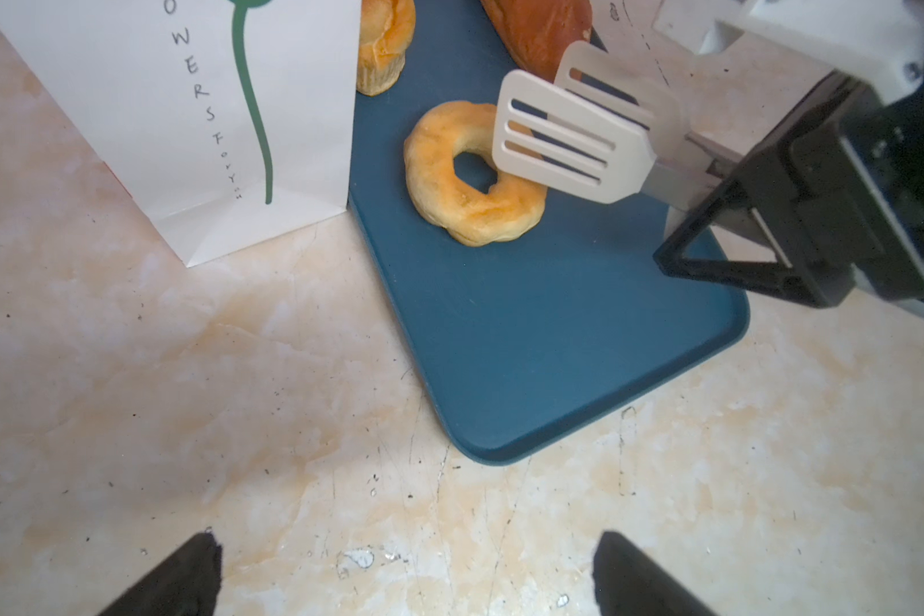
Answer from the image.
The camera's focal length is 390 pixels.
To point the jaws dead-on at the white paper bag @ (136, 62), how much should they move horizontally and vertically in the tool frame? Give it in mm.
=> 88 to the left, 106 up
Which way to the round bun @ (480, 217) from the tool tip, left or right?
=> right
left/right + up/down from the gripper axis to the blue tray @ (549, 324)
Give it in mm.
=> 104 to the right, 29 down
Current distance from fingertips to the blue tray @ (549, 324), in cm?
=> 22
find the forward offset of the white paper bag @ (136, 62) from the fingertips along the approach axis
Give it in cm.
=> 9
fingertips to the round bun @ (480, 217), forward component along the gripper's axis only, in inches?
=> 8
